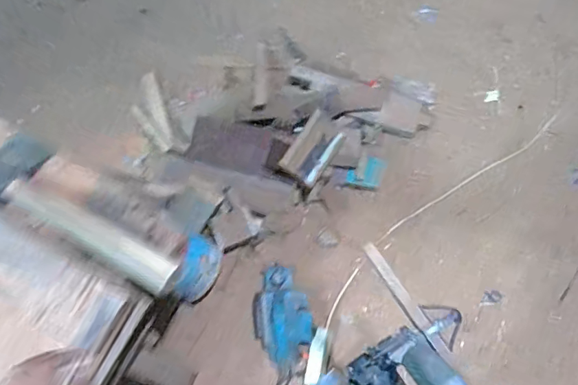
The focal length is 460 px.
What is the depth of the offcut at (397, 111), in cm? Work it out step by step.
Edges: (381, 108), (420, 122)
Physical size ≈ 13.1 cm
Size in pixels = √((420 − 381)² + (122 − 108)²) = 41 px
Distance = focal length × physical size / size in pixels = 460 × 13.1 / 41 = 147.0 cm
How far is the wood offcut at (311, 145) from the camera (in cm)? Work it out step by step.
Edges: (334, 120), (293, 177)
Physical size ≈ 19.9 cm
Size in pixels = √((334 − 293)² + (177 − 120)²) = 70 px
Distance = focal length × physical size / size in pixels = 460 × 19.9 / 70 = 130.8 cm
